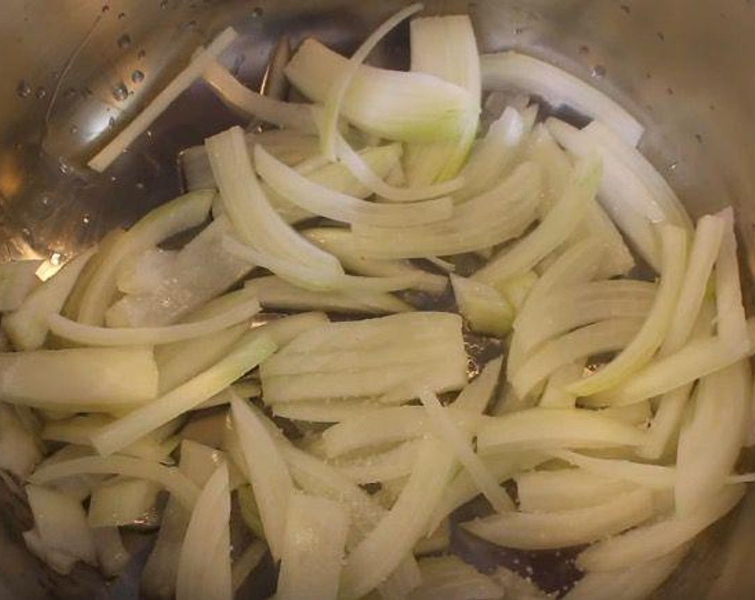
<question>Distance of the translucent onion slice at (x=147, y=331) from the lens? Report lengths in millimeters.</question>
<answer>389 millimeters</answer>
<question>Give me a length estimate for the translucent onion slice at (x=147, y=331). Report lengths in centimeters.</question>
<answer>5.2 centimeters</answer>
